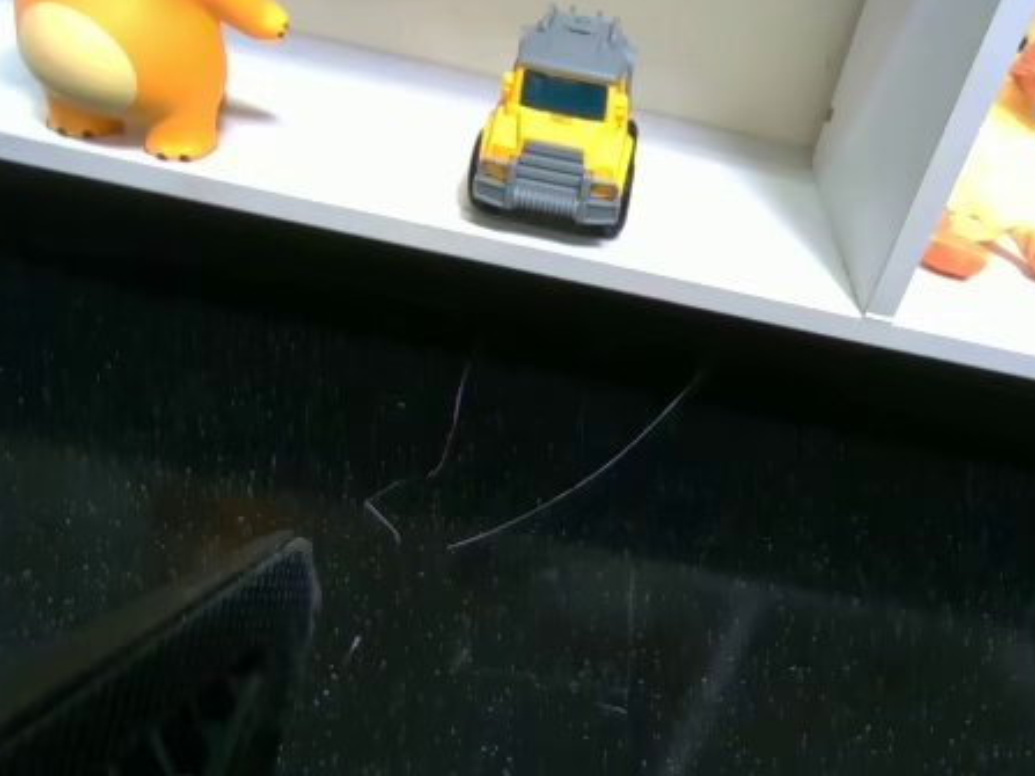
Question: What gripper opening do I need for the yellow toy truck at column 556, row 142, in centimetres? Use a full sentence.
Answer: Side to side, the width of the yellow toy truck at column 556, row 142 is about 5.2 cm.

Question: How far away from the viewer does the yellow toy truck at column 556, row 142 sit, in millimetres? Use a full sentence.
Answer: The camera is separated from the yellow toy truck at column 556, row 142 by 274 mm.

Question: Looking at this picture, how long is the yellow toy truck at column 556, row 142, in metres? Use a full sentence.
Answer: The actual length of the yellow toy truck at column 556, row 142 is close to 0.079 m.

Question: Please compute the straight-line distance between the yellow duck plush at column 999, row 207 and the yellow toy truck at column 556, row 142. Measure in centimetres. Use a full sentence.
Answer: The Euclidean distance from the yellow duck plush at column 999, row 207 to the yellow toy truck at column 556, row 142 measures 21.4 cm.

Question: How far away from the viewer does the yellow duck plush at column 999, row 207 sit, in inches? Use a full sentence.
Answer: The camera sees the yellow duck plush at column 999, row 207 at a depth of 13.8 in.

